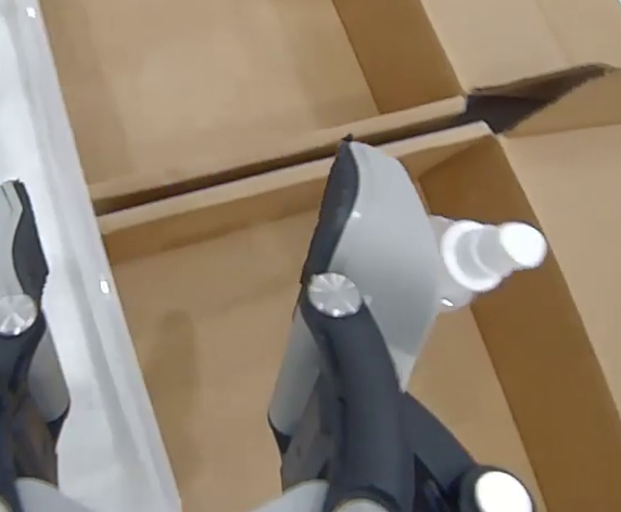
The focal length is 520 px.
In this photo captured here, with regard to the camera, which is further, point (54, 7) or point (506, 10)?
point (506, 10)

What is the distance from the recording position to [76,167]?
0.606ft

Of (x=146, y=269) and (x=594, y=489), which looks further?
(x=594, y=489)

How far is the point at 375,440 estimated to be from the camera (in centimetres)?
7.5

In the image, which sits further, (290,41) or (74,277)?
(290,41)

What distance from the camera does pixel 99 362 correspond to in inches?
10.17

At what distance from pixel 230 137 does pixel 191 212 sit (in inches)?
3.70

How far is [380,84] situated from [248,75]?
86 mm

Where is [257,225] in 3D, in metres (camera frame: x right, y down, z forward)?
(-0.033, -0.017, 0.305)

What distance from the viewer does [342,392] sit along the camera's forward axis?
0.080 meters

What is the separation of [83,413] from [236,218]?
127 mm

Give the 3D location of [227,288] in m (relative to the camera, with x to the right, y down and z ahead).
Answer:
(-0.048, 0.019, 0.293)

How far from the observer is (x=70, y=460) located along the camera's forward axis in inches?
9.96

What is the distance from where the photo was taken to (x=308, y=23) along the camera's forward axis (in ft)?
1.116

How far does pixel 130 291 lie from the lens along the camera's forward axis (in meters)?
0.272

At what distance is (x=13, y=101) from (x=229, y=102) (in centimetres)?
13.0

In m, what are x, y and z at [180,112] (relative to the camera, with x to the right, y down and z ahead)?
(-0.079, -0.086, 0.299)

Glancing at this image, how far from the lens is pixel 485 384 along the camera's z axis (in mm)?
340

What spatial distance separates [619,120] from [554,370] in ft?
0.658

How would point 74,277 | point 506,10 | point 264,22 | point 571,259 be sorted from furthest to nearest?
point 506,10, point 264,22, point 571,259, point 74,277

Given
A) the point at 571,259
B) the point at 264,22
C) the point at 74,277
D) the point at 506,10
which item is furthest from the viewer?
the point at 506,10

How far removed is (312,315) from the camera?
90mm

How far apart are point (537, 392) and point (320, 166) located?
0.180 metres
